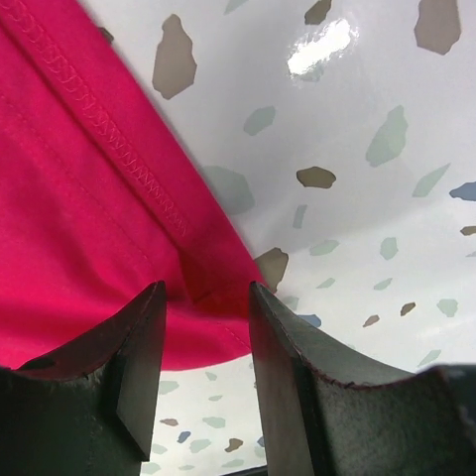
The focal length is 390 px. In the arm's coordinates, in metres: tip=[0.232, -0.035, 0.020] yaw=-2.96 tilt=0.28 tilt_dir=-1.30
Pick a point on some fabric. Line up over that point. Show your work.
Fabric: pixel (44, 195)
Where the gripper would land: (206, 274)
Offset right in the picture ≈ -0.058 m
Offset up in the picture ≈ 0.035 m
Picture right, in the arm's axes = (cos(yaw), sin(yaw)) = (cos(-2.96), sin(-2.96)) = (-0.984, -0.181)
Picture up, in the arm's axes = (-sin(yaw), cos(yaw)) = (0.181, -0.984)
Move = offset right × picture right + offset up × picture up = -0.058 × (-0.984, -0.181) + 0.035 × (0.181, -0.984) = (0.063, -0.024) m
New position = tip + move = (0.232, -0.035) + (0.063, -0.024) = (0.295, -0.059) m
Distance to move = √(0.063² + (-0.024)²) = 0.067 m
Lined up to begin with (within 0.02 m)? 0.067 ≥ 0.02, so no
